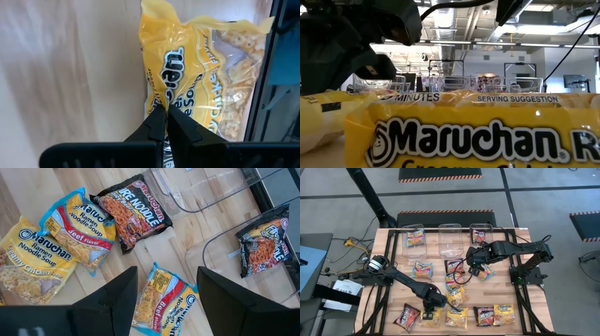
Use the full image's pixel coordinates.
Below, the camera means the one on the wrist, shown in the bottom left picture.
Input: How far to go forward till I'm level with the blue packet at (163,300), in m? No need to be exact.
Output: About 0.15 metres.
